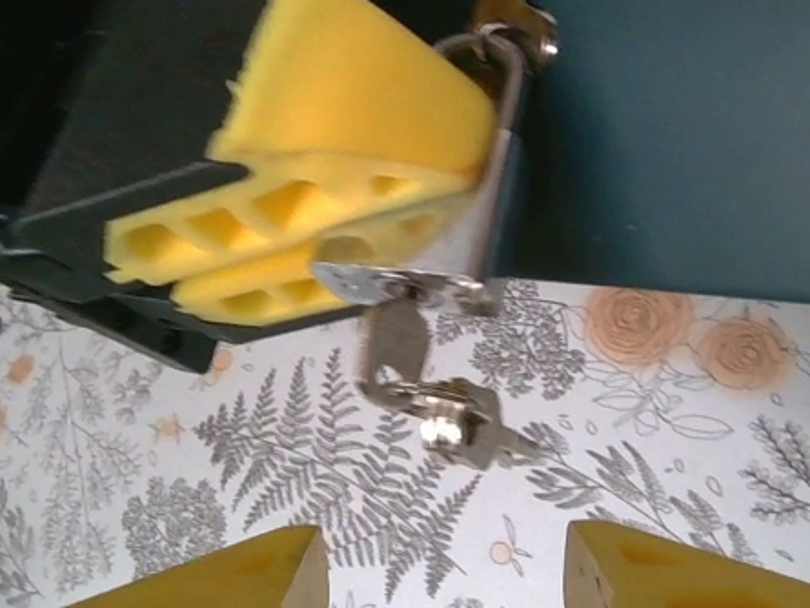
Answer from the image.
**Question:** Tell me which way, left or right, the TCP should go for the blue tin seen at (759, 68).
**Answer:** right

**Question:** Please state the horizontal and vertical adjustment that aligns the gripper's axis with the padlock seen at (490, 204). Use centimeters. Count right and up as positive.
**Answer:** 0.7, 3.7

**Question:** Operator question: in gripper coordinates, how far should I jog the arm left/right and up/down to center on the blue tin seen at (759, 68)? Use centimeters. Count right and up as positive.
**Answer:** 4.3, 5.8

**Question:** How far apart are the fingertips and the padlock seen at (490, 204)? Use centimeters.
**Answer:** 5.0

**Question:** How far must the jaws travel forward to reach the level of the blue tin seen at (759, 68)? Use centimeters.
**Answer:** 3.0

